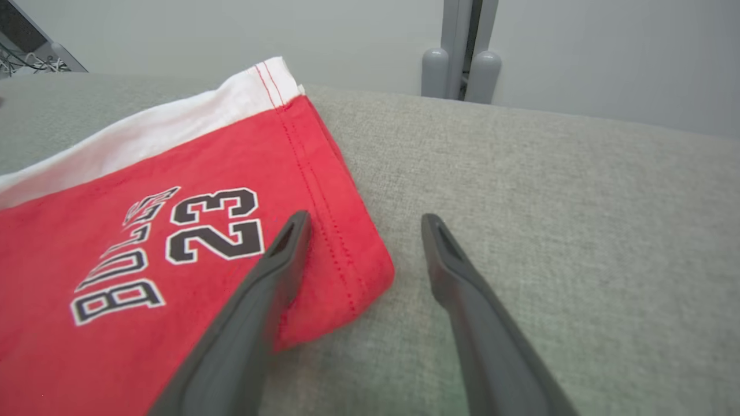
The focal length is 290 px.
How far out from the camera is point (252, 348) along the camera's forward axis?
0.06 meters

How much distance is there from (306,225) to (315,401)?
0.193 ft

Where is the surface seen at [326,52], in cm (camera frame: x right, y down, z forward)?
(-6.6, -23.9, 43.9)

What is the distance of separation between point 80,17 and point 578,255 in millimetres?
909

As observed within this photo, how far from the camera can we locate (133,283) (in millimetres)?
99

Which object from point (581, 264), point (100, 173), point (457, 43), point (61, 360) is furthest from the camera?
point (457, 43)

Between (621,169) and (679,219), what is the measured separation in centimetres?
3.3

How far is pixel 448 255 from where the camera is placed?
88 mm

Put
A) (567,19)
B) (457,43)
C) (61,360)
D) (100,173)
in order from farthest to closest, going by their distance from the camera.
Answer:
(457,43) > (567,19) > (100,173) > (61,360)

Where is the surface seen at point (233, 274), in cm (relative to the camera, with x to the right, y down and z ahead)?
(-5.0, 2.5, 10.3)

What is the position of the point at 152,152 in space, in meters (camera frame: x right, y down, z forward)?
(-0.117, -0.029, 0.150)

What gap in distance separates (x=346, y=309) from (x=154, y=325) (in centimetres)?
6.4

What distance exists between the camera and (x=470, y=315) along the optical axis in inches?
2.76

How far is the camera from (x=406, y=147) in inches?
6.33

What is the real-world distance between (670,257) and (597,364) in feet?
0.20

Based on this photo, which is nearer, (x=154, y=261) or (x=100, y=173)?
(x=154, y=261)

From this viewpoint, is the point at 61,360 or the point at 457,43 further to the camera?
the point at 457,43

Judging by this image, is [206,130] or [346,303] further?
[206,130]

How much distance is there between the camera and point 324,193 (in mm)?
127

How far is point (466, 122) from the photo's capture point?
16.9cm

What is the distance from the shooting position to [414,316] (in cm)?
10.5

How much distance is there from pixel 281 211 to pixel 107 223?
0.272 feet

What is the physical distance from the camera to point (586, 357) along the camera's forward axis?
0.302 feet
